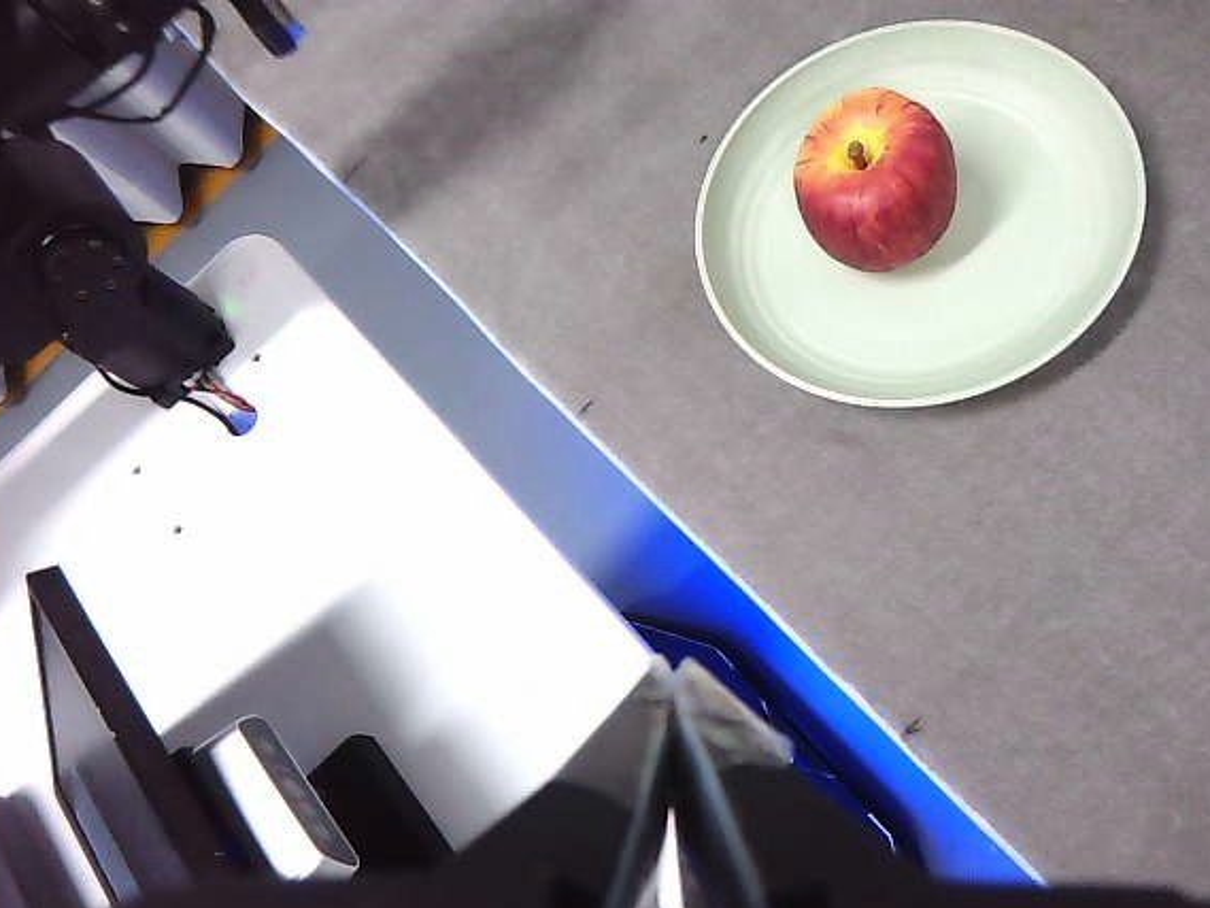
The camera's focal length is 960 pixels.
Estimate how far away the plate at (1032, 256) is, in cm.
43.4
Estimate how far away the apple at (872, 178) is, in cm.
41.6
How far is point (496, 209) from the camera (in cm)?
53.3
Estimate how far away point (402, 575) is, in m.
0.48
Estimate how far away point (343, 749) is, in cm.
43.9
